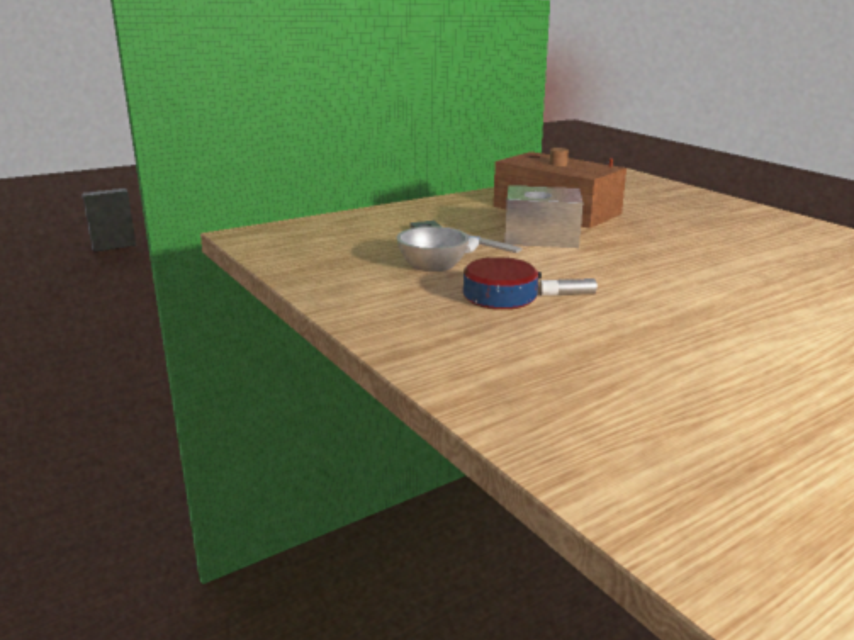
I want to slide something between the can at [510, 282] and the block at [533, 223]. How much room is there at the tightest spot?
approximately 6 inches
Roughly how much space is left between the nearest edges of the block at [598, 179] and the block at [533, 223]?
approximately 1 inch
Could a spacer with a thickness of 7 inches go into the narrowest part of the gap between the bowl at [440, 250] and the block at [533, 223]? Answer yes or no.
no
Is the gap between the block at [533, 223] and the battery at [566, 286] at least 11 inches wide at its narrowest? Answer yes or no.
no
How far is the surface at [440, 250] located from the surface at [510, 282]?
approximately 5 inches
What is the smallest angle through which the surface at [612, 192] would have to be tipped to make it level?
approximately 90 deg
